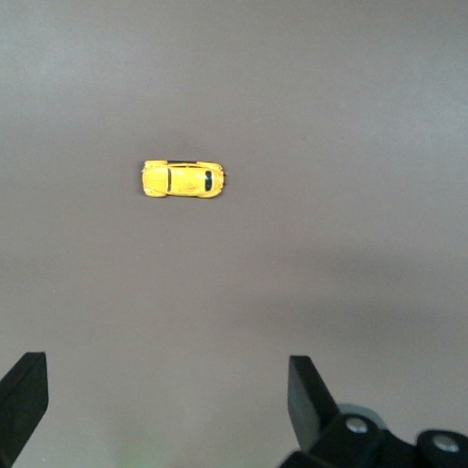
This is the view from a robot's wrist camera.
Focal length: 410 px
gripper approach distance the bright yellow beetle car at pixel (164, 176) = 15 inches
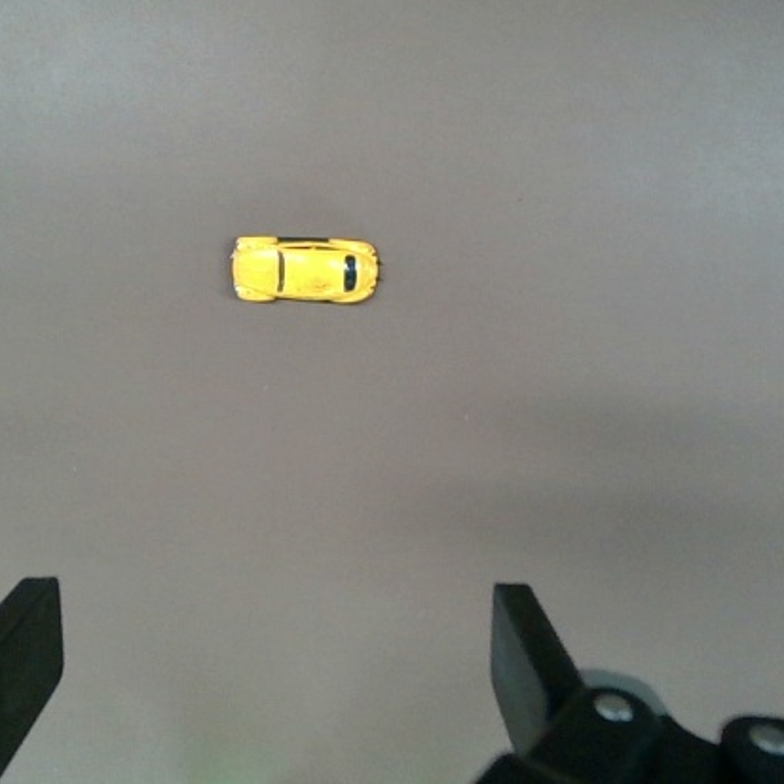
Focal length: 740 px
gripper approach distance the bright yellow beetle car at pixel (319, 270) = 14 inches
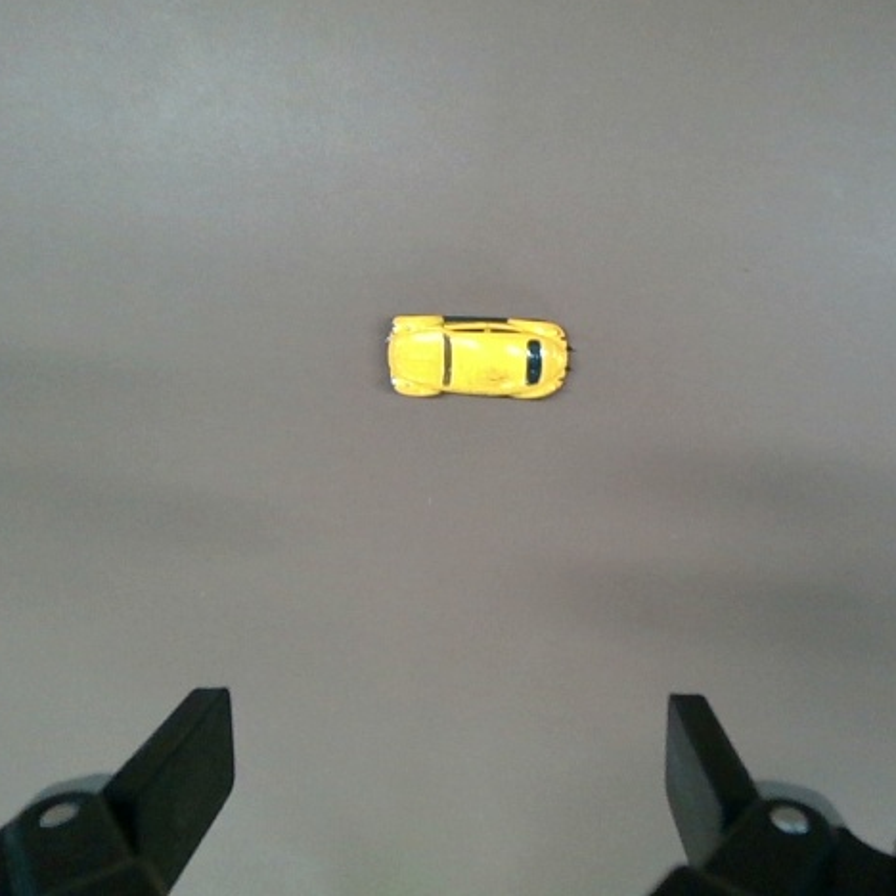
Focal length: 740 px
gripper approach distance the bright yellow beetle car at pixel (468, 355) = 10 inches
